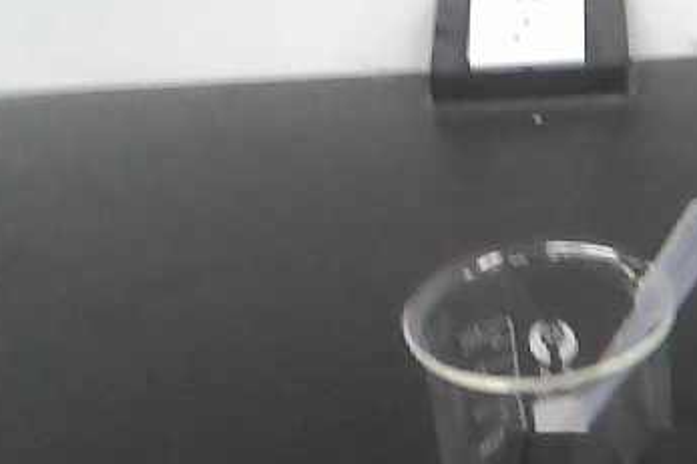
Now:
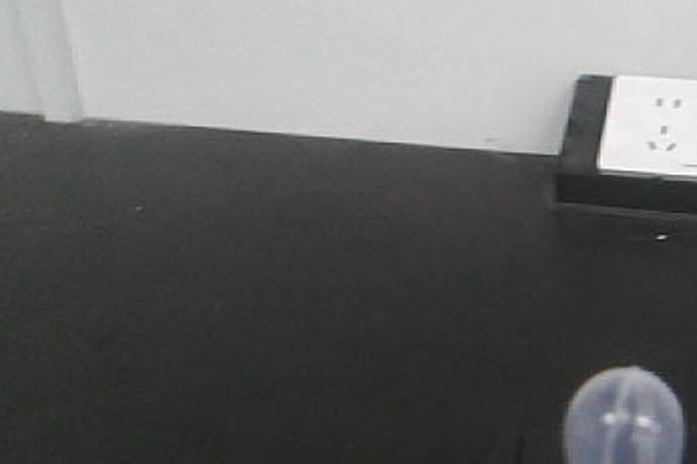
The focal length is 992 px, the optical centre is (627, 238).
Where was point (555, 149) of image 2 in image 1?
[425, 55]
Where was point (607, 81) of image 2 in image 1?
out of view
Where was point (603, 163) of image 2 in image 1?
[474, 61]
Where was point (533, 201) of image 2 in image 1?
[411, 106]
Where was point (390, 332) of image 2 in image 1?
[286, 219]
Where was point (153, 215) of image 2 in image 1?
[34, 161]
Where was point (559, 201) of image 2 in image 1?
[436, 103]
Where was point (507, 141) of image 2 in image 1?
[379, 60]
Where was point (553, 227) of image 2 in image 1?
[432, 123]
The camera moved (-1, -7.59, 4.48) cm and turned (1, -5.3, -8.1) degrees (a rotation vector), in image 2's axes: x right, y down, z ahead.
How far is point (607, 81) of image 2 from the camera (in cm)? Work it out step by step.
In image 1: out of view, so can't triangulate
Estimated depth: about 74.3 cm
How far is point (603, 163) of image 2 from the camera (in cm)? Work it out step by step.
In image 1: (474, 61)
Lens distortion: small
Corrected for the turn = (474, 61) rotated by (-1, 5.3, 8.1) degrees = (592, 67)
Disparity in y = 67 - 163 = -96 px
Pixels from centre = 67 - 238 = -171 px
Depth = (focal length * move down - pixels from centre * move ahead) / disparity = (992 * (-7.59) - (-171) * 4.48) / (-96) = (-7529.28 - (-766.08)) / (-96) = -6763.2 / (-96) = 70.5 cm
